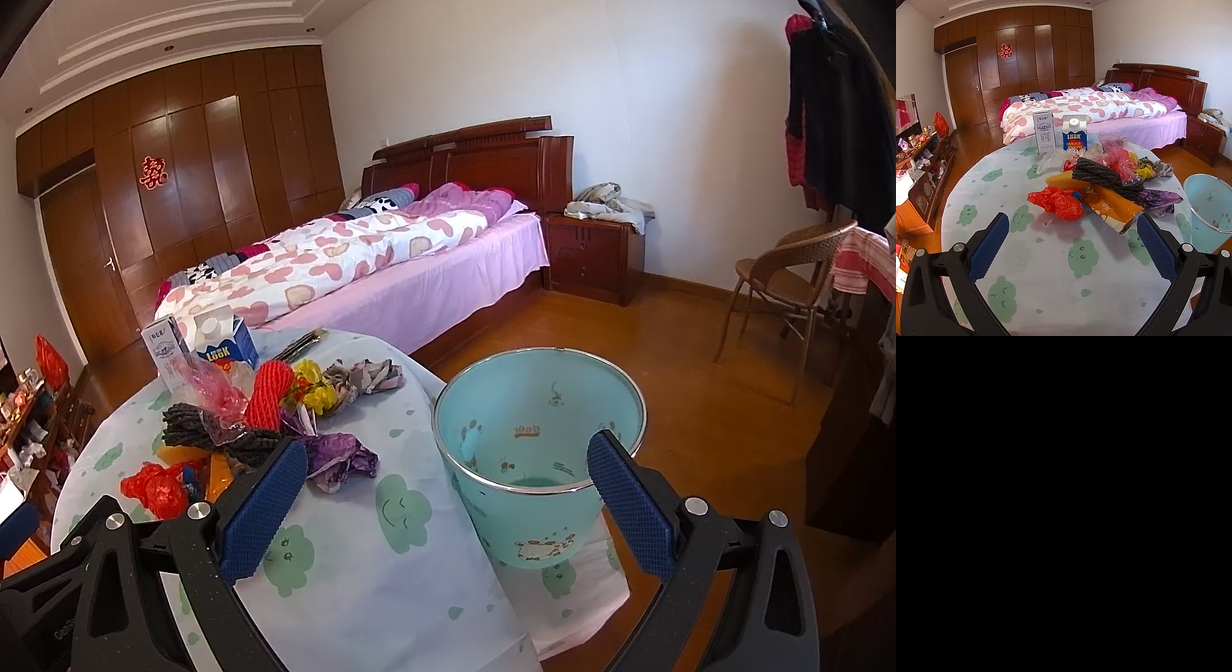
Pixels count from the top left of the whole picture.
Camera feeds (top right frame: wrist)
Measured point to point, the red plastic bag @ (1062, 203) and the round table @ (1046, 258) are 9.0 cm apart.
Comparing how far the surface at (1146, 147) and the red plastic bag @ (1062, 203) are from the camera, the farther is the surface at (1146, 147).
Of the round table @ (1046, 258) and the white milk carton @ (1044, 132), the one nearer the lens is the round table.
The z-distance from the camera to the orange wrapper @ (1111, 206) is 23.1 cm.
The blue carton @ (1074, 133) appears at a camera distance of 46.0 cm.
